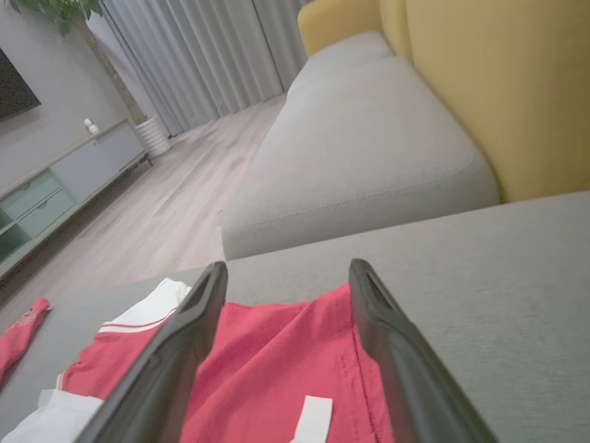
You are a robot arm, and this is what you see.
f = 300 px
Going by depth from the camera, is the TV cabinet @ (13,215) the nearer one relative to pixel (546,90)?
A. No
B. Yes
A. No
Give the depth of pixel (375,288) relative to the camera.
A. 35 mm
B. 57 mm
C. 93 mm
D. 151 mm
C. 93 mm
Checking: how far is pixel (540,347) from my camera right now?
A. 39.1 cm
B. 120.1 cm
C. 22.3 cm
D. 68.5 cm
C. 22.3 cm
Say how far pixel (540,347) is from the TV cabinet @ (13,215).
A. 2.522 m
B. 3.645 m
A. 2.522 m
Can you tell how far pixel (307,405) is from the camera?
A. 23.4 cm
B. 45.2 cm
A. 23.4 cm
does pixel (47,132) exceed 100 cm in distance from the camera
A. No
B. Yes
B. Yes
